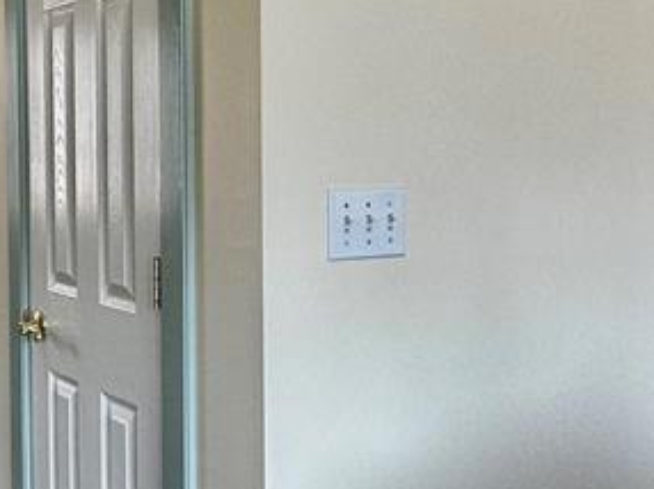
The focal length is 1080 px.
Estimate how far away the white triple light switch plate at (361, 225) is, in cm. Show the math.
Edge pixels: (326, 225), (406, 225)
True size ≈ 13.1 cm
Size in the image = 406 − 326 = 80 px
Distance = focal length × true size / size in the image = 1080 × 13.1 / 80 = 176.8 cm
